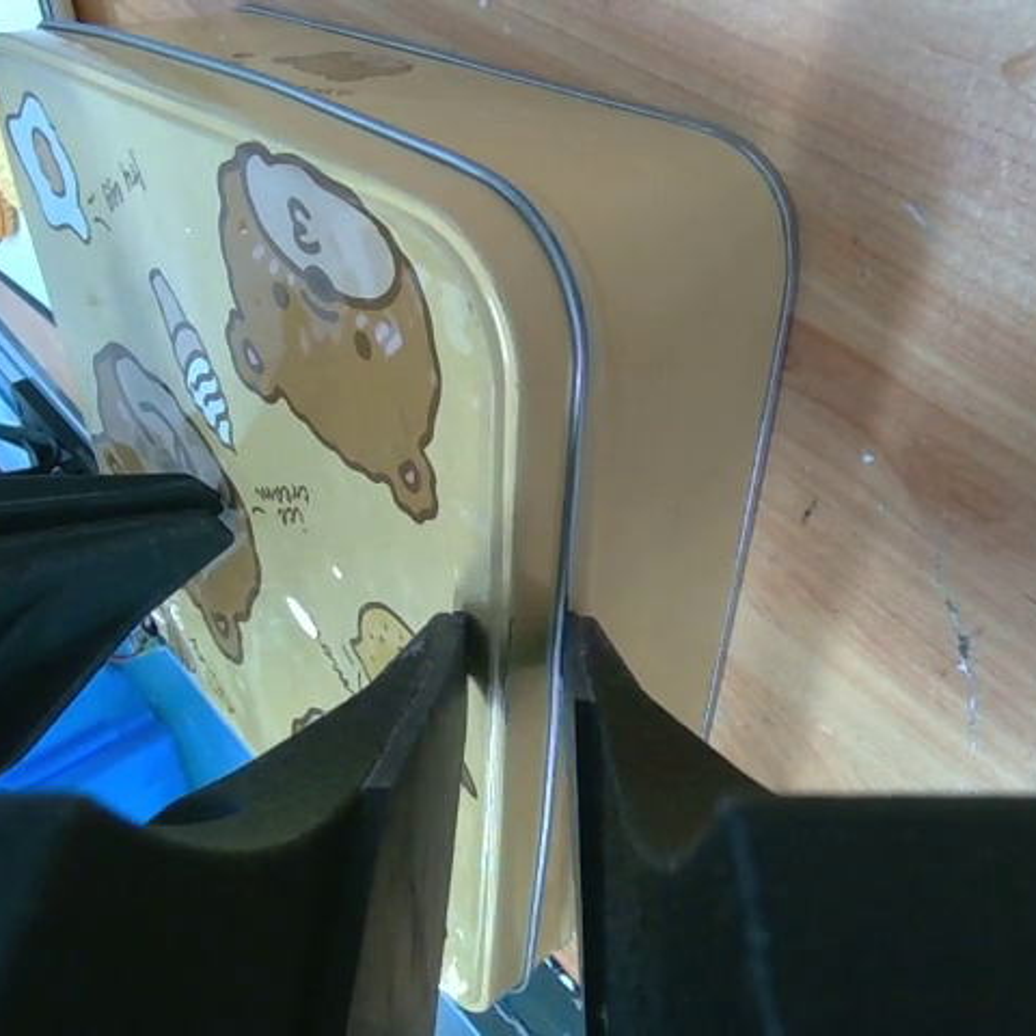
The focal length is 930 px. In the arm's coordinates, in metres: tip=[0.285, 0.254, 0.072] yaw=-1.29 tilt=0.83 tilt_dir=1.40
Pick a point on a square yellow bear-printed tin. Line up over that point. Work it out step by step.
Square yellow bear-printed tin: at (419, 268)
Where the gripper would land: (517, 634)
Offset right in the image ≈ -0.009 m
Offset up in the image ≈ 0.058 m
Image right, in the arm's axes = (cos(yaw), sin(yaw)) = (cos(-1.29), sin(-1.29)) = (0.277, -0.961)
Image up, in the arm's axes = (-sin(yaw), cos(yaw)) = (0.961, 0.277)
Move = offset right × image right + offset up × image up = -0.009 × (0.277, -0.961) + 0.058 × (0.961, 0.277) = (0.053, 0.025) m
Target = tip + move = (0.285, 0.254) + (0.053, 0.025) = (0.338, 0.279) m
Length of the move = √(0.053² + 0.025²) = 0.059 m
Lined up to begin with (within 0.02 m)? 0.059 ≥ 0.02, so no
